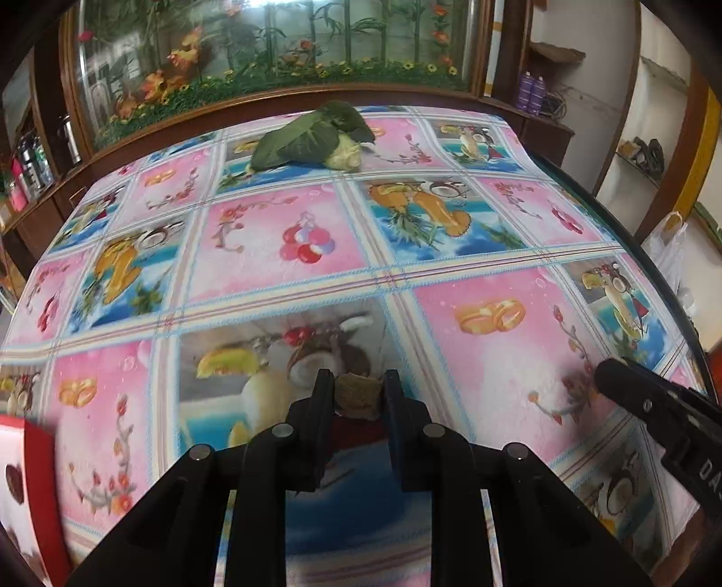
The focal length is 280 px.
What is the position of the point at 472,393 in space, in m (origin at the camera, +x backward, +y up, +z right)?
(-0.130, -0.045, 0.059)

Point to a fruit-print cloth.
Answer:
[474, 370]

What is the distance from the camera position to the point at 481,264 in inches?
7.42

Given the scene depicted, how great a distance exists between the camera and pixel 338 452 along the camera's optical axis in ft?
0.370

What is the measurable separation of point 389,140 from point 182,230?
278mm

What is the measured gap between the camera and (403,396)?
0.099 meters

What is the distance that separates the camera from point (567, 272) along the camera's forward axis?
190mm

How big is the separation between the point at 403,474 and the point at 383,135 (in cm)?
38.1

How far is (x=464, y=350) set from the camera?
0.145 metres

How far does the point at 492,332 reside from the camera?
0.153m

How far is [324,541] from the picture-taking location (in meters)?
0.087

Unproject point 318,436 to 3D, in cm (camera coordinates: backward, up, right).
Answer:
(-7.7, -4.0, -1.2)

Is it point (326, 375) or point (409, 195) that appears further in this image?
point (409, 195)

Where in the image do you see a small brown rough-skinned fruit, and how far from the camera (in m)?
[359, 400], 0.117 m

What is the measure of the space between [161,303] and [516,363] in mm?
233

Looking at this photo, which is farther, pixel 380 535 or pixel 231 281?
pixel 231 281

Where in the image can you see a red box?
[32, 488]

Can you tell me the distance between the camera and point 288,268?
0.593 feet

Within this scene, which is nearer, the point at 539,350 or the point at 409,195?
the point at 539,350

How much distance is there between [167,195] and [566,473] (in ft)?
1.443
